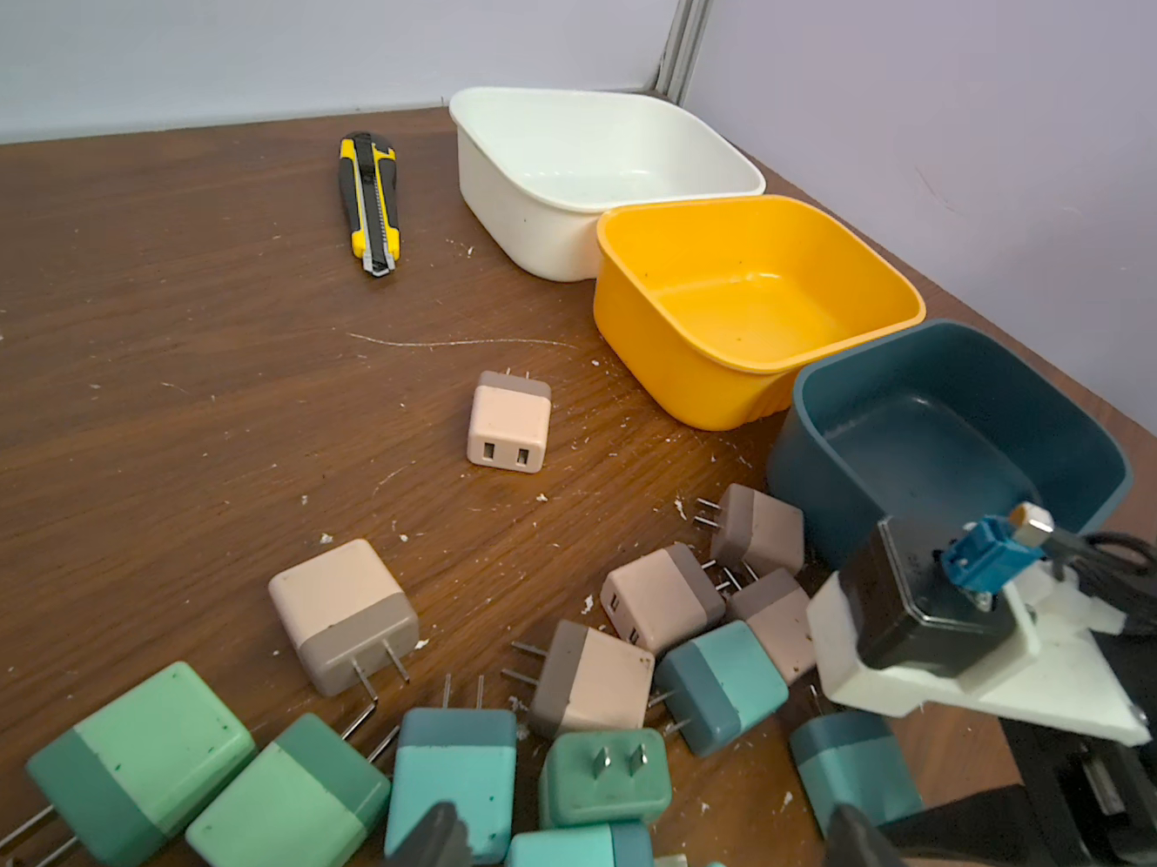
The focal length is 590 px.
### Which half of the picture (left or right) would you mask so that the dark blue storage box located at (928, 426) stays visible?
left

### If you stood in front of the camera, facing it, which way, right or left, would you turn your head to look straight at the dark blue storage box located at (928, 426)?
left

